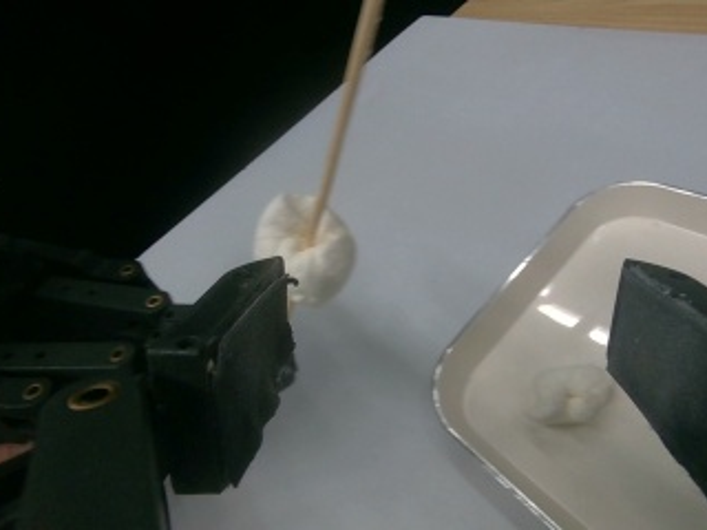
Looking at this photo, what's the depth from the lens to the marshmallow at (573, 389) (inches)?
7.7 in
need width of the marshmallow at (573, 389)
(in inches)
0.9 in
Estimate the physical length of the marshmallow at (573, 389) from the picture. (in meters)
0.031 m
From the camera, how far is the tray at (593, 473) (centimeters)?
17.8 cm
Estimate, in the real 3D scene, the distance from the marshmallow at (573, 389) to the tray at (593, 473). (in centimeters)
3.2 cm
